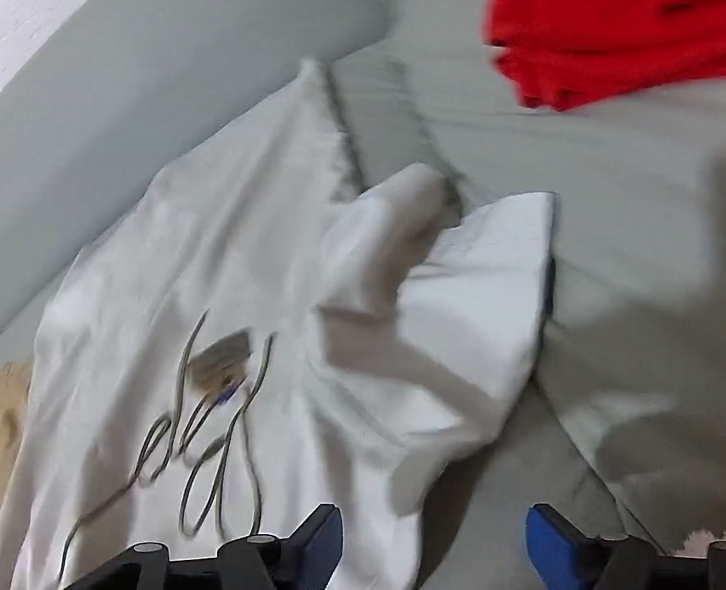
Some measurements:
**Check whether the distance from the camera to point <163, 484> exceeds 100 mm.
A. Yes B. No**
A.

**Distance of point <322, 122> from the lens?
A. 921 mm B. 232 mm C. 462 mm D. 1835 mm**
C.

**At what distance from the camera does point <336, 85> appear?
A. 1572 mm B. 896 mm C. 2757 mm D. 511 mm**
D.

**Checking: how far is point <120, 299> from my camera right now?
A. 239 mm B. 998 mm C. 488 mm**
C.

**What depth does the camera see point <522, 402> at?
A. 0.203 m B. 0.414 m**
A.

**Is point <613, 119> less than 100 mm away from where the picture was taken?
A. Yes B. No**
B.

